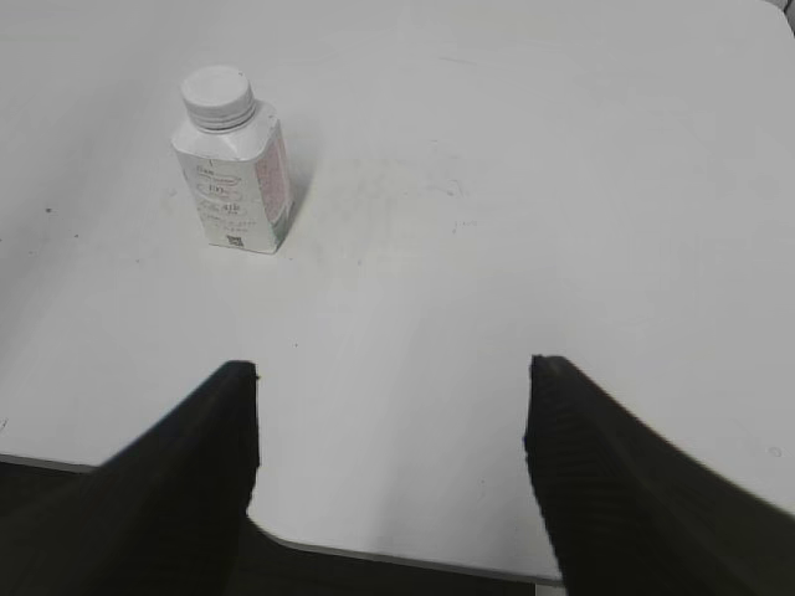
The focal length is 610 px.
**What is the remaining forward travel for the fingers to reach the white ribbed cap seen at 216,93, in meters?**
0.266 m or so.

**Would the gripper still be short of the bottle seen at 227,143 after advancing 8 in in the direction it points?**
Yes

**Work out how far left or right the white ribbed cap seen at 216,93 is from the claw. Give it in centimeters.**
Approximately 9.7 cm left.

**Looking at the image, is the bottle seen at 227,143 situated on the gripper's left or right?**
I'd say left.

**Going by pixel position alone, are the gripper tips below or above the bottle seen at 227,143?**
In the picture, the gripper tips are below the bottle seen at 227,143.

